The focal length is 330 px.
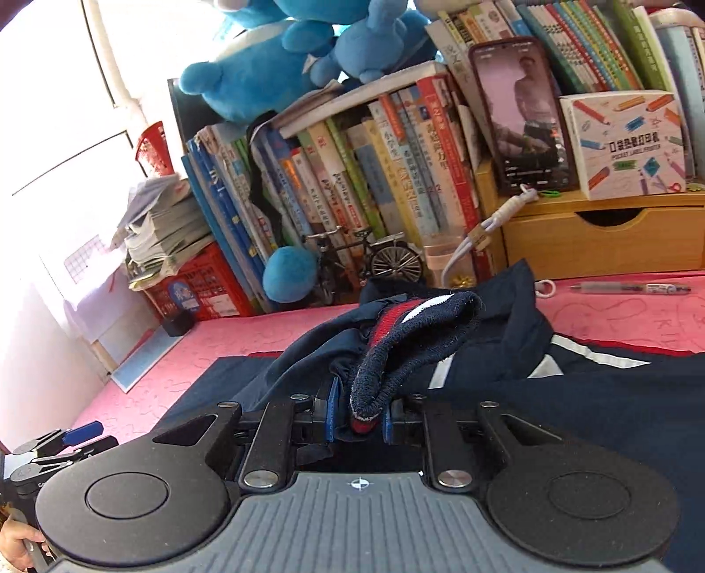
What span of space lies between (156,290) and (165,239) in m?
0.252

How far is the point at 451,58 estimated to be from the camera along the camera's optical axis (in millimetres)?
264

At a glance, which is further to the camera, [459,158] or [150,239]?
[150,239]

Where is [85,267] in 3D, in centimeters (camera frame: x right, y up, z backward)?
(-61.5, 8.2, -54.7)

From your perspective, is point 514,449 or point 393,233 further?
point 393,233

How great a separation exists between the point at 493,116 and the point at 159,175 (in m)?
0.499

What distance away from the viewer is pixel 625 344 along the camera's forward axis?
0.616 feet

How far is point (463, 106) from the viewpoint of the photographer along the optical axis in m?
0.271

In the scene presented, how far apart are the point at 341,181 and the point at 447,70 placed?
178mm

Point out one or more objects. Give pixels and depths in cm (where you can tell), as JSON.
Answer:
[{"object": "pen", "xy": [630, 289], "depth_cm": 23.7}, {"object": "striped knit cuff", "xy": [419, 326]}]

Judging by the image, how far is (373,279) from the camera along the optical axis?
0.314 metres

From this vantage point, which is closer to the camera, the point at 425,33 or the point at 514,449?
the point at 514,449

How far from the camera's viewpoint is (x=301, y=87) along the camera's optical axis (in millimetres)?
321

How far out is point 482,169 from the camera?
27.9 centimetres

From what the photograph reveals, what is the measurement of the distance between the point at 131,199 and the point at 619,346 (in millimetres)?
608

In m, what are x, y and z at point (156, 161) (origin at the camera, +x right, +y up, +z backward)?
(-0.334, 0.235, -0.429)

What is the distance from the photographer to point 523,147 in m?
0.267

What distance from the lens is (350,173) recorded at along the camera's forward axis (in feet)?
1.193
